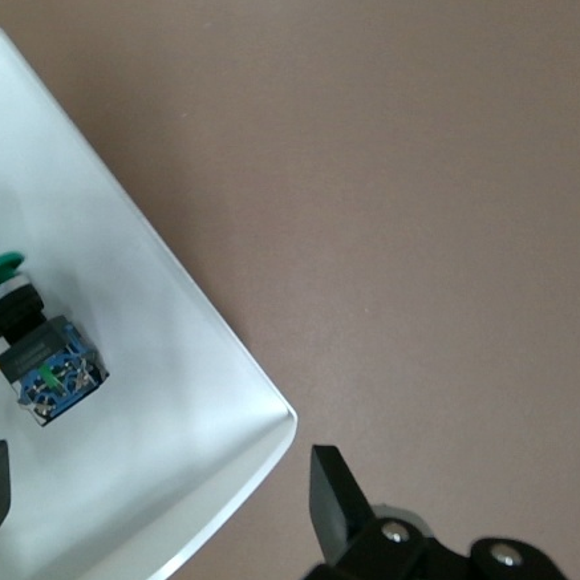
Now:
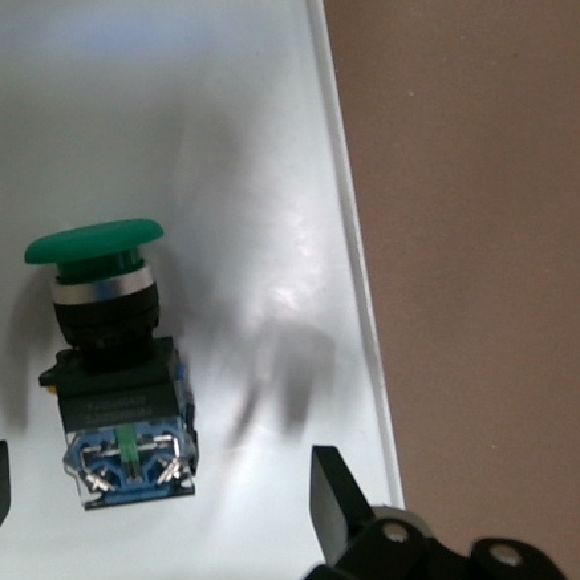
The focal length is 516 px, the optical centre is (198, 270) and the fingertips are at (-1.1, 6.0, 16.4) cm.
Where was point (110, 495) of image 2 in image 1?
[53, 411]
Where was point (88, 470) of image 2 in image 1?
[34, 402]
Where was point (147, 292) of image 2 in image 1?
[26, 287]
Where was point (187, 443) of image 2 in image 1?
[80, 361]
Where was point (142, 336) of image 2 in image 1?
[31, 312]
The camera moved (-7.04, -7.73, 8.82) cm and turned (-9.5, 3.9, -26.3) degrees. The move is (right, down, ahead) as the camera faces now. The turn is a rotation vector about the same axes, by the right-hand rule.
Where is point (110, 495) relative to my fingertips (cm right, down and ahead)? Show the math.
Same point in image 1: (53, 411)
Lens distortion: small
Without the rotation = (53, 411) rotated by (9.5, -3.9, 26.3) degrees = (-10, 241)
Shift in y = 241 - 495 = -254 px
Pixels from centre = 241 - 270 = -29 px
Depth = (focal length * move down - pixels from centre * move ahead) / shift = (516 * (-7.73) - (-29) * 8.82) / (-254) = (-3988.68 - (-255.78)) / (-254) = -3732.9 / (-254) = 14.7 cm
Right of the camera = (x - centre x) * depth / focal length = (110 - 198) * 14.7 / 516 = -2.5 cm
Down from the camera = (y - centre y) * depth / focal length = (495 - 270) * 14.7 / 516 = 6.4 cm
From the fingertips = (right, down, depth) - fingertips = (-2.5, 6.4, 14.7) - (-1.1, 6.0, 16.4) = (-1.4, 0.4, -1.7) cm
Would closing now pinch that exact spot? yes
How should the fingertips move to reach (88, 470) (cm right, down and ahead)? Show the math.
Same point in image 1: (34, 402)
Lens distortion: small
Without the rotation = (34, 402) rotated by (9.5, -3.9, 26.3) degrees = (-25, 225)
Shift in y = 225 - 470 = -245 px
Pixels from centre = 225 - 270 = -45 px
Depth = (focal length * move down - pixels from centre * move ahead) / shift = (516 * (-7.73) - (-45) * 8.82) / (-245) = (-3988.68 - (-396.9)) / (-245) = -3591.78 / (-245) = 14.7 cm
Right of the camera = (x - centre x) * depth / focal length = (88 - 198) * 14.7 / 516 = -3.1 cm
Down from the camera = (y - centre y) * depth / focal length = (470 - 270) * 14.7 / 516 = 5.7 cm
From the fingertips = (right, down, depth) - fingertips = (-3.1, 5.7, 14.7) - (-1.1, 6.0, 16.4) = (-2.0, -0.3, -1.7) cm
Would closing now pinch that exact spot? maybe
